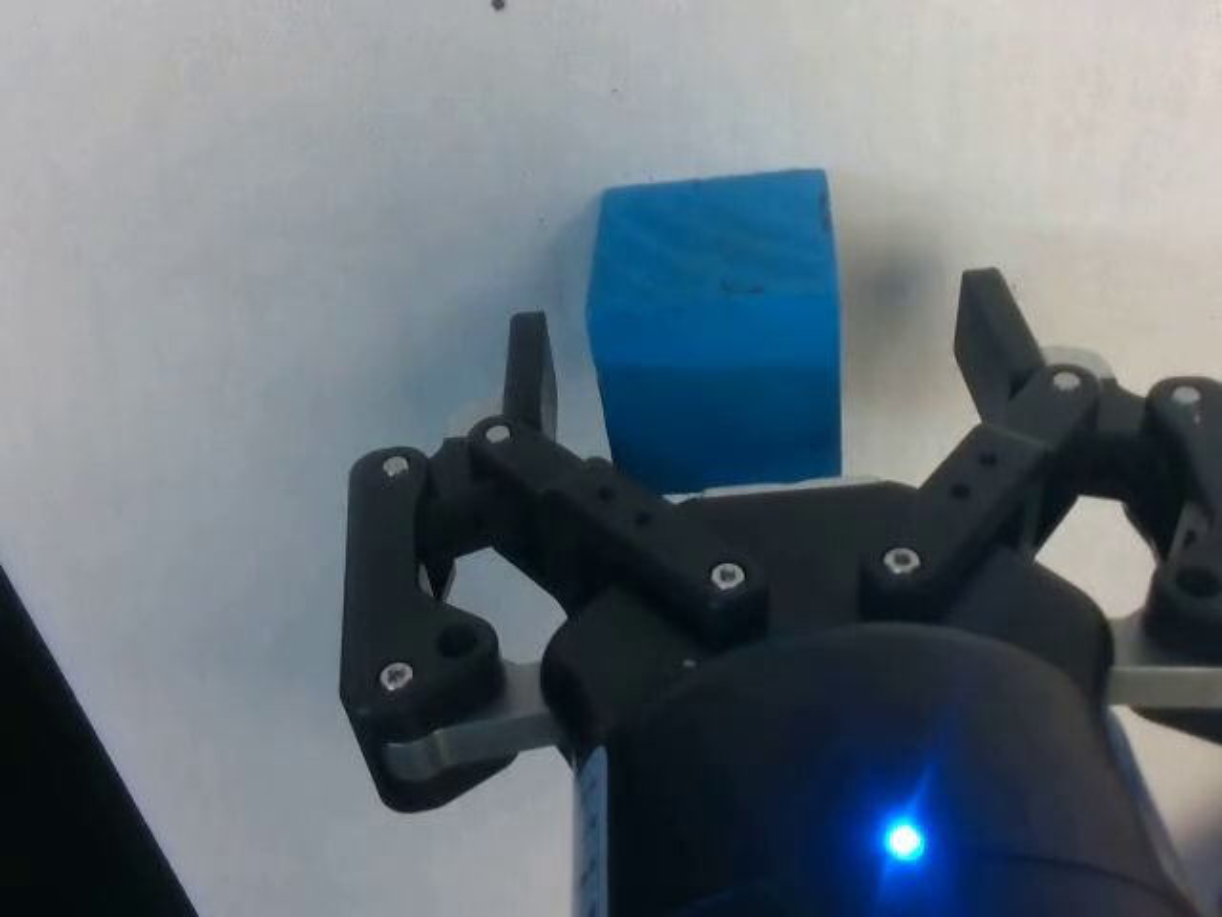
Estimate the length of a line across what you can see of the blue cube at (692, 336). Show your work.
Real size ≈ 4.8 cm
Opposite edges: (590, 346), (839, 322)
Size in the image = √((839 − 590)² + (346 − 322)²) = 250 px
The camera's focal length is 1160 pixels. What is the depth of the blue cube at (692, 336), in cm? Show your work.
Depth = focal length × real size / size in the image = 1160 × 4.8 / 250 = 22.3 cm
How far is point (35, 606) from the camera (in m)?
0.369
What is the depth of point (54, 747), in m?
0.418
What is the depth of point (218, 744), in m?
0.410
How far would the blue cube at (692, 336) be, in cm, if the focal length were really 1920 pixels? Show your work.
Depth = focal length × real size / size in the image = 1920 × 4.8 / 250 = 36.9 cm
